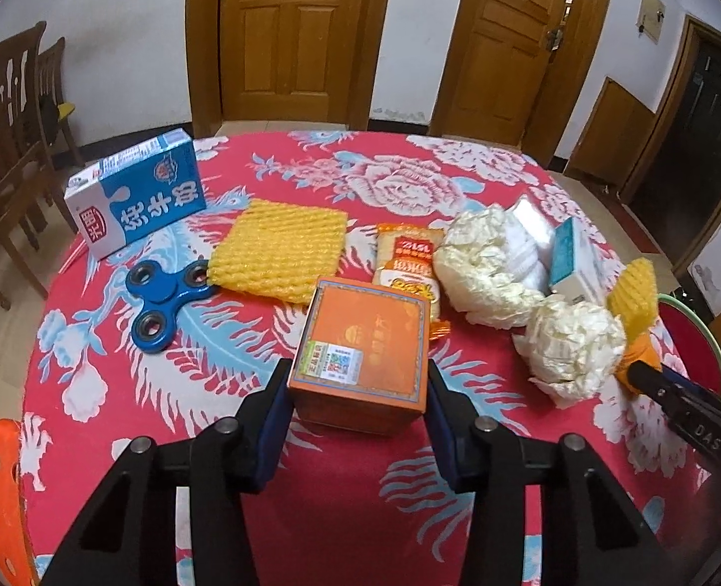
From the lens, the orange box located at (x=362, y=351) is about 10 cm away.
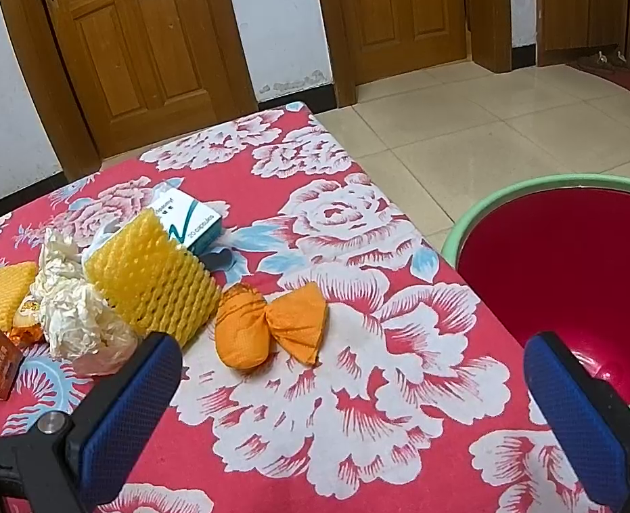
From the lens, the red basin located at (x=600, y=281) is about 37 cm away.
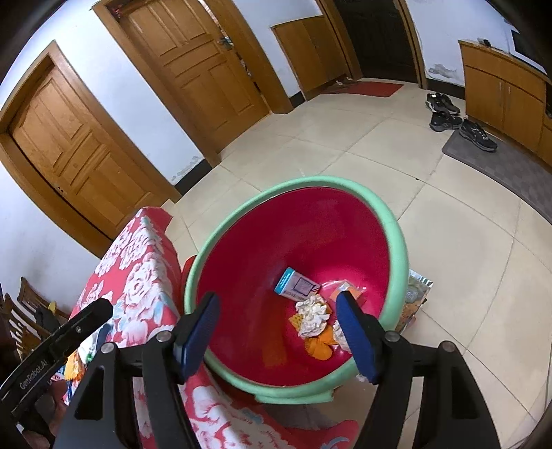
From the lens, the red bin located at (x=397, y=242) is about 14 cm away.
